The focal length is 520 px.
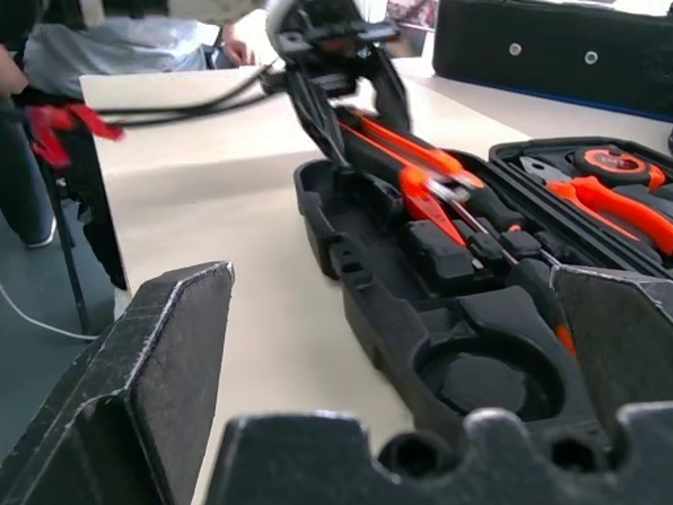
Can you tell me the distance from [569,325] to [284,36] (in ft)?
0.918

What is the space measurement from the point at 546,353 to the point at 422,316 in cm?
5.2

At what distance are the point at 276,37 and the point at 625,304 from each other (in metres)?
0.297

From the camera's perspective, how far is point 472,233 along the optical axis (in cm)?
27.2

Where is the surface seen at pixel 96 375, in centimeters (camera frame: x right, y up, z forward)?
(-2.8, -1.4, 6.1)

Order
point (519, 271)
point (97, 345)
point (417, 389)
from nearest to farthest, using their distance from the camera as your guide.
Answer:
point (97, 345) < point (417, 389) < point (519, 271)

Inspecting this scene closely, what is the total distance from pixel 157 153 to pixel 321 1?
7.30 inches

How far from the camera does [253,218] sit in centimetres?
32.8

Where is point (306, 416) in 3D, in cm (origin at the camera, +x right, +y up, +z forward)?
(-0.3, -1.6, 5.2)

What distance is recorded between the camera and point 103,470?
59 mm

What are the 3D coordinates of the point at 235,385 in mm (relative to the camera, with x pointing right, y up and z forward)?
(-40, -54, 210)

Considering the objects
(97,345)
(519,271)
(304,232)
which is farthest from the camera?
(304,232)

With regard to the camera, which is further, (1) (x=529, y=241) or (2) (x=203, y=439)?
(1) (x=529, y=241)

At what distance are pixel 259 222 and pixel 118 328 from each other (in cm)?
25.8

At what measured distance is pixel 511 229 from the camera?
279 millimetres

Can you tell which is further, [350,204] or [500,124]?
[500,124]

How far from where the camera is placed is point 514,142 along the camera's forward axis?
0.371 meters

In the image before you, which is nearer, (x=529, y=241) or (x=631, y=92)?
(x=529, y=241)

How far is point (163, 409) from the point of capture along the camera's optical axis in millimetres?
66

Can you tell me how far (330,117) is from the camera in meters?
0.318

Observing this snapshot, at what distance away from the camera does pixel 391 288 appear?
25.3 centimetres

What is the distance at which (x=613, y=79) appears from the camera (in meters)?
0.528

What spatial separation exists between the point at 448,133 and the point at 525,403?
345 mm
